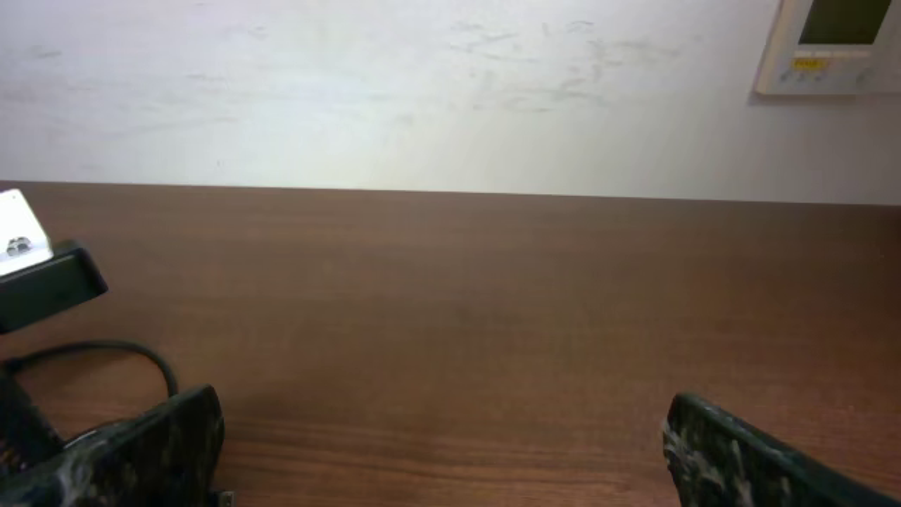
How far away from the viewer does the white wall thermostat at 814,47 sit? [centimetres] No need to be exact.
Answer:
50
